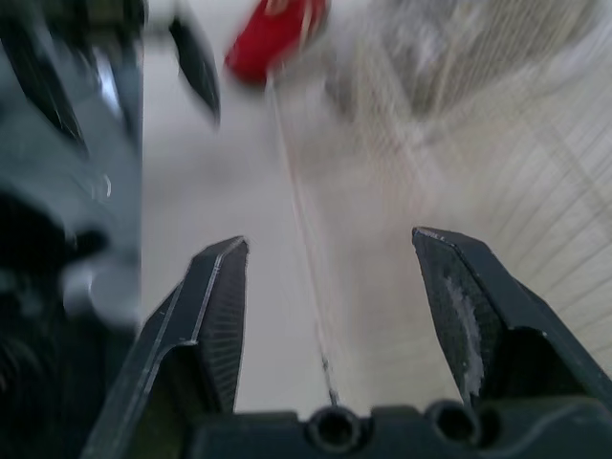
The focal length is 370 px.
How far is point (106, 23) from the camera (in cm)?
24.4
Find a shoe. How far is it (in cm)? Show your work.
Position in the image: (283, 26)
Edges: (251, 19), (300, 50)
Span in pixels = √((300 − 251)² + (50 − 19)²) = 58 px
Real span ≈ 6.6 cm
Distance from the camera = focal length × real span ÷ span in pixels = 370 × 6.6 ÷ 58 = 42.1 cm
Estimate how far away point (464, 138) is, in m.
0.344
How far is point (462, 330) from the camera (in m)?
0.073
